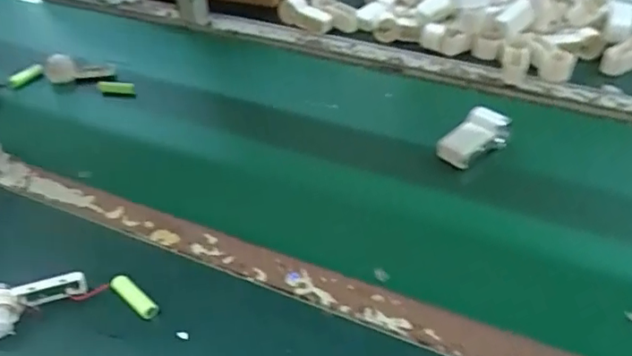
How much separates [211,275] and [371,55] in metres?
0.48

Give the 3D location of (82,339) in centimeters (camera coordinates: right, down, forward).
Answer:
(-21.0, 14.5, 49.5)

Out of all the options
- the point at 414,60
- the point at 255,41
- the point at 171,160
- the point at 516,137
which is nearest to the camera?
the point at 516,137

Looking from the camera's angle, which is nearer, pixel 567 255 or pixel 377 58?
pixel 567 255

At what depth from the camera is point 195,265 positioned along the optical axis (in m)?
0.55

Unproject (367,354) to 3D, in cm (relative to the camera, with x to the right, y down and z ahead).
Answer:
(4.3, 14.9, 46.5)

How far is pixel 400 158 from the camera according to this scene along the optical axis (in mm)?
684

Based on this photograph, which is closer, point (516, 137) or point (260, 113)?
point (516, 137)

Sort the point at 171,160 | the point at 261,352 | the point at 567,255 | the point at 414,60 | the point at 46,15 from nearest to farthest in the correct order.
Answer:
the point at 261,352, the point at 567,255, the point at 171,160, the point at 414,60, the point at 46,15

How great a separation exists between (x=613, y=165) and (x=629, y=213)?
168mm

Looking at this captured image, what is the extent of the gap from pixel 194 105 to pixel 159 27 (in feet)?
1.20

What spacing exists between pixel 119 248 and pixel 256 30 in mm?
567

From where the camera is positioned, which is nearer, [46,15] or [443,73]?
[443,73]

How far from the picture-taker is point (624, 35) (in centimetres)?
80.5

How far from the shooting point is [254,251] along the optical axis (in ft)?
1.84

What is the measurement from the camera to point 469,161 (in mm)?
657

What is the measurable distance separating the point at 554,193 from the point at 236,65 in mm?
675

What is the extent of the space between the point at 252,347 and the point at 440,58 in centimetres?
54.1

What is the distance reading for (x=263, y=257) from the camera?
553mm

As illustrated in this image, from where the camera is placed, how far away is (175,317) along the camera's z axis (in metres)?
0.50

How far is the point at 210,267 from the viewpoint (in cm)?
55.1

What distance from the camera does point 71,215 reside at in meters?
0.63

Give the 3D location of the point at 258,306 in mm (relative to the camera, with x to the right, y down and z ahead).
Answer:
(-53, 118, 505)
